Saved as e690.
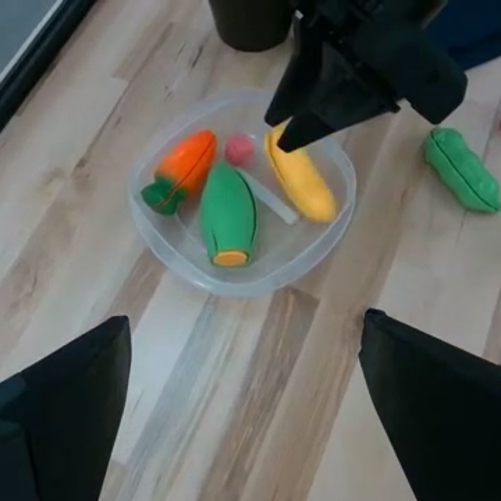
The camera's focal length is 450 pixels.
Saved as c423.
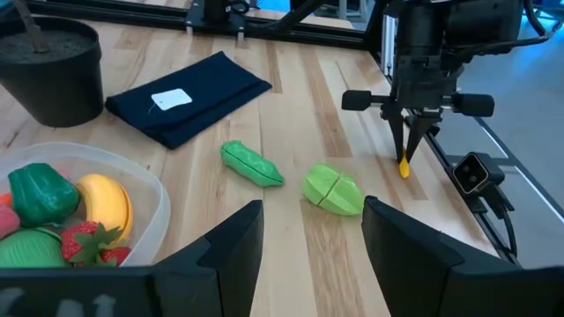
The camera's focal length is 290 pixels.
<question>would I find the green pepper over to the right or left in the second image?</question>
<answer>left</answer>
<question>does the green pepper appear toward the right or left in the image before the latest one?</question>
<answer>right</answer>
